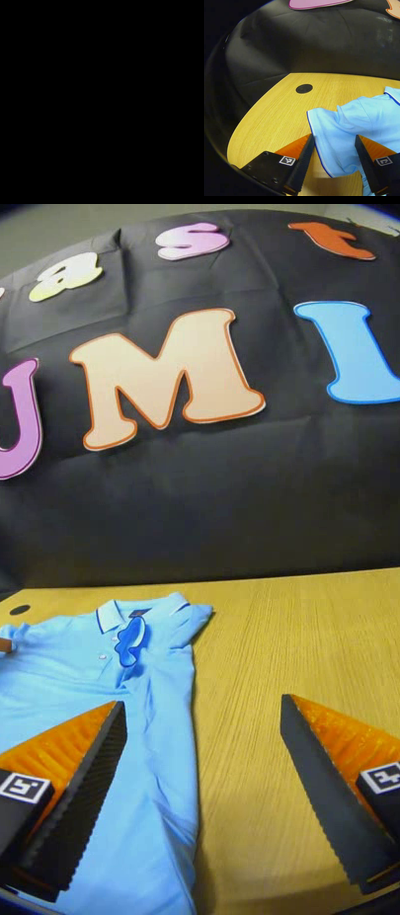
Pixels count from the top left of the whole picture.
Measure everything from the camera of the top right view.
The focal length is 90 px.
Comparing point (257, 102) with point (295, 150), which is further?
point (257, 102)

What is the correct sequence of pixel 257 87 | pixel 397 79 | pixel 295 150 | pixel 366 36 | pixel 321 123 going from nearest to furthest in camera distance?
1. pixel 295 150
2. pixel 321 123
3. pixel 366 36
4. pixel 397 79
5. pixel 257 87

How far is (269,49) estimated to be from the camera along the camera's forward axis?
0.35 m

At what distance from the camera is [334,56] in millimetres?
299

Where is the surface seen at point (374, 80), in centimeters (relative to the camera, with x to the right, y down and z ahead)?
(26.5, -7.9, 26.2)

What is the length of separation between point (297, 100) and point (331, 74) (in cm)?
19.9

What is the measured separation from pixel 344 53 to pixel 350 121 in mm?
270

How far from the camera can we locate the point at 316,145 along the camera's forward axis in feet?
0.44

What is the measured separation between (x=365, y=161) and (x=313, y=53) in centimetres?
37.8

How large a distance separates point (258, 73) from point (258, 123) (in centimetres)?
32.5

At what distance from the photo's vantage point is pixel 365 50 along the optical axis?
0.23 metres

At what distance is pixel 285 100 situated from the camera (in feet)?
0.82

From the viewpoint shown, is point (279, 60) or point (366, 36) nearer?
point (366, 36)

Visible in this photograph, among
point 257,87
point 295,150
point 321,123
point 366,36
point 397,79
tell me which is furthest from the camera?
point 257,87

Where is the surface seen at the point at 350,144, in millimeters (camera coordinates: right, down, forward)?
(74, 89, 120)

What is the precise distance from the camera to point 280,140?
0.508ft

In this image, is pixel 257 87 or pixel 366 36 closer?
pixel 366 36

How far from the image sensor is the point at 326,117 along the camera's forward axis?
17.3 cm

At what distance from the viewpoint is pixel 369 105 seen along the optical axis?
17.8 centimetres

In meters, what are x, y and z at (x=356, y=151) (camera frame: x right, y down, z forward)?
(0.077, 0.099, 0.106)

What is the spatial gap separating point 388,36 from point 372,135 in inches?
14.44

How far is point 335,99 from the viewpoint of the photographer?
8.71 inches

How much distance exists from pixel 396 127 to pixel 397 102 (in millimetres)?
105
